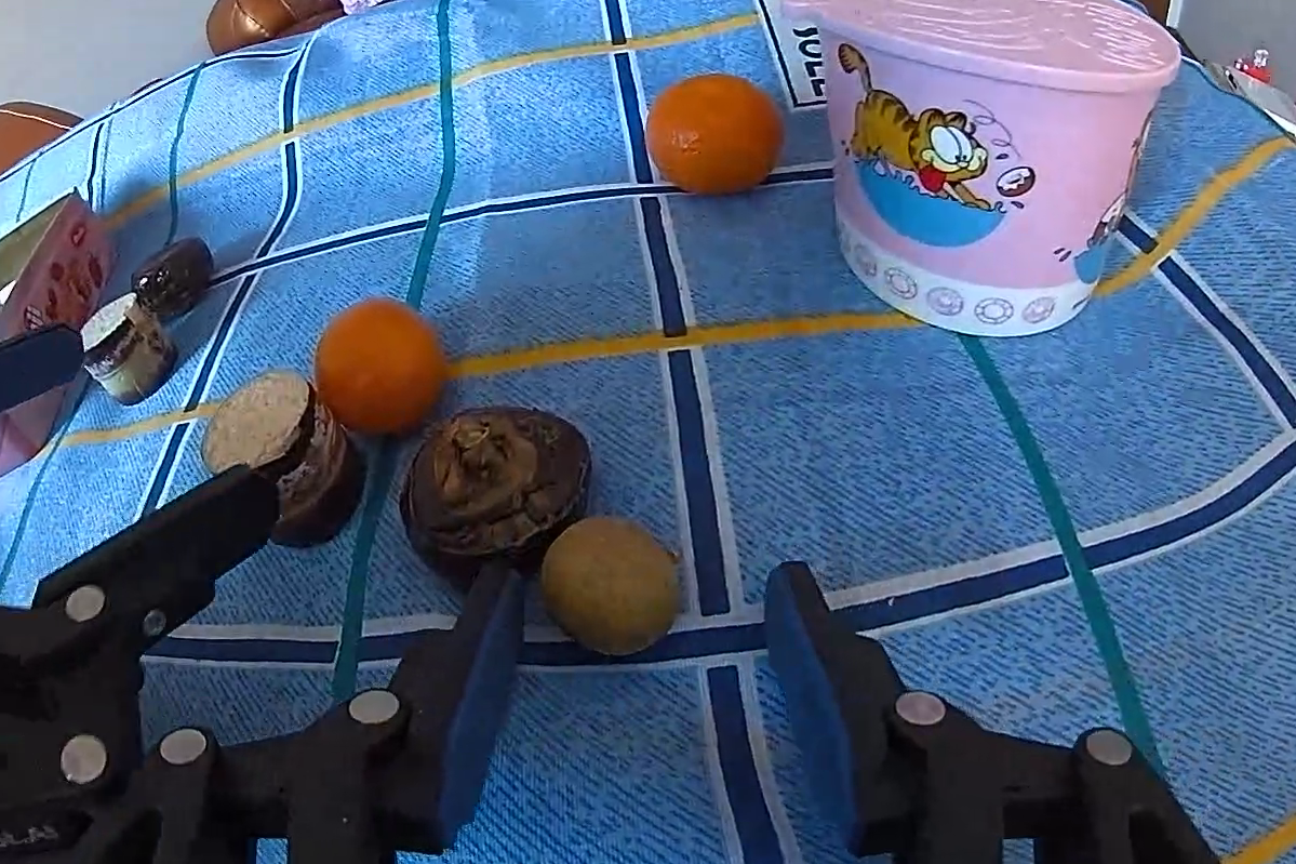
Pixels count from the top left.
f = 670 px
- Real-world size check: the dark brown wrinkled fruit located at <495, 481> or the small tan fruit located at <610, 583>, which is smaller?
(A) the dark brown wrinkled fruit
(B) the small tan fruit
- B
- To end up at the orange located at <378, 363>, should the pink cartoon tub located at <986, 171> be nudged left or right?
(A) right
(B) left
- B
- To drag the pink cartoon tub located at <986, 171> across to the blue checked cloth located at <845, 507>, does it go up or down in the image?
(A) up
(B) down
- B
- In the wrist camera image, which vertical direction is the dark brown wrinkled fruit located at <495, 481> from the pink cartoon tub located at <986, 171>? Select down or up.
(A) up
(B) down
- B
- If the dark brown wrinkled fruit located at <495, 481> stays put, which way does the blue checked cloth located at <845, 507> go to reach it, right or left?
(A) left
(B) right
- A
